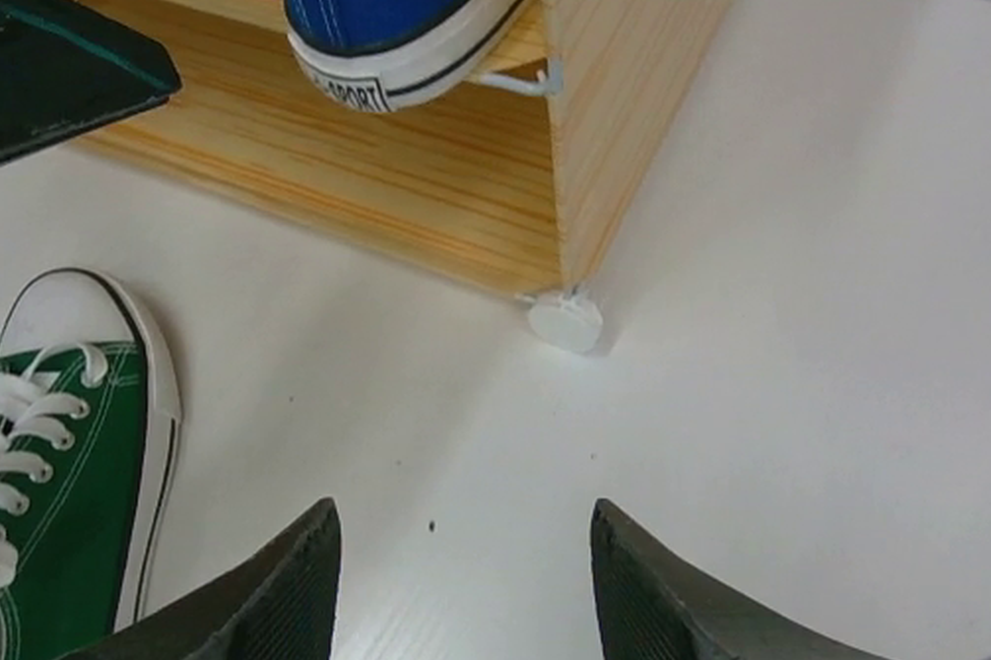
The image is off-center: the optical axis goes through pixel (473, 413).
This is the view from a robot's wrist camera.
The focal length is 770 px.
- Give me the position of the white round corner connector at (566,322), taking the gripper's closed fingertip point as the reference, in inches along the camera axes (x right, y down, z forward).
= (1.8, -2.5, 8.6)
